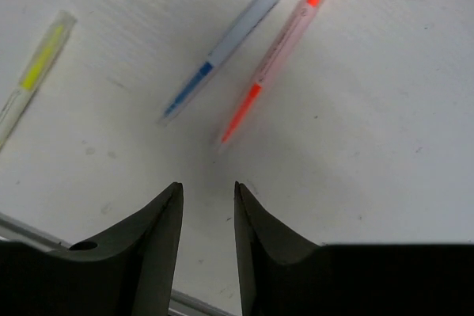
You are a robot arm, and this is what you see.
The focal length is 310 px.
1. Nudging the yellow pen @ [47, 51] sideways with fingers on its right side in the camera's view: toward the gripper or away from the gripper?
Away from the gripper
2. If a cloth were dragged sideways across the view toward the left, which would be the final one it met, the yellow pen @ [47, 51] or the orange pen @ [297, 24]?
The yellow pen
